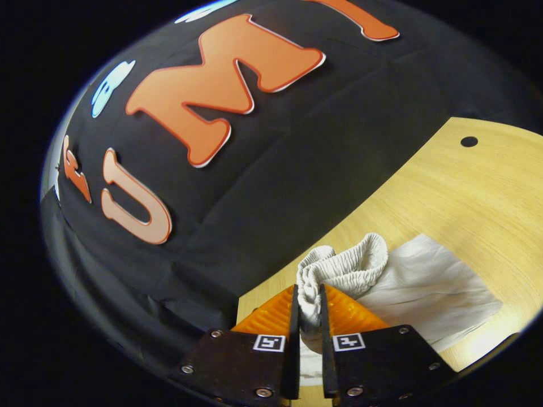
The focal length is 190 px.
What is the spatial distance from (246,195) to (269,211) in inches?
3.14

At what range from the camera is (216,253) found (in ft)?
1.81

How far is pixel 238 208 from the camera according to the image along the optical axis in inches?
18.76

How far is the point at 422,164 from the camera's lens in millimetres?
341

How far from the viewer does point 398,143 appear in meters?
0.38

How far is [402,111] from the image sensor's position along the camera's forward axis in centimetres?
32.3

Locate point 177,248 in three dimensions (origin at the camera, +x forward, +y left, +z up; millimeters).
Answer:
(553, 333, -169)

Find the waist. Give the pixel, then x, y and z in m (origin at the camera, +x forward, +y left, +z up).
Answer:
(347,269), at (0.135, -0.062, -0.064)

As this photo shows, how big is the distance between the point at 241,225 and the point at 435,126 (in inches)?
27.67

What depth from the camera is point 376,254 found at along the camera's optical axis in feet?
0.45

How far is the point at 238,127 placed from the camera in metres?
0.35

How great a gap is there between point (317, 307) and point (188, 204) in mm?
461

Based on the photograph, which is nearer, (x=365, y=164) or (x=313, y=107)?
(x=313, y=107)

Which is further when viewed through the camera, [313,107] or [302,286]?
[313,107]

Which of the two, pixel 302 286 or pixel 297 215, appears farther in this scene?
pixel 297 215

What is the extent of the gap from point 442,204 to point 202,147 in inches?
20.87

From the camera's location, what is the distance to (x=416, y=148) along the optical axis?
38.5 cm

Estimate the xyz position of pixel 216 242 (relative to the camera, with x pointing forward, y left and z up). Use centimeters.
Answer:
(53.6, 17.6, -13.3)
